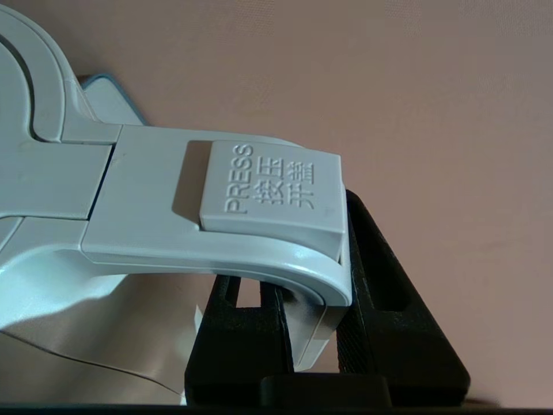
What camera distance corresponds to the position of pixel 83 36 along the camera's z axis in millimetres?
268

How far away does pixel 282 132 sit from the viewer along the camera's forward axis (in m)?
0.29

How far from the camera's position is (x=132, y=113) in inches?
11.13

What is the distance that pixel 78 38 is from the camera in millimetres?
270

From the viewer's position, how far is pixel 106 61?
28.0cm

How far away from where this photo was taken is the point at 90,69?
287 mm

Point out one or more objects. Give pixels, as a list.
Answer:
- grey PRESS button [272,193]
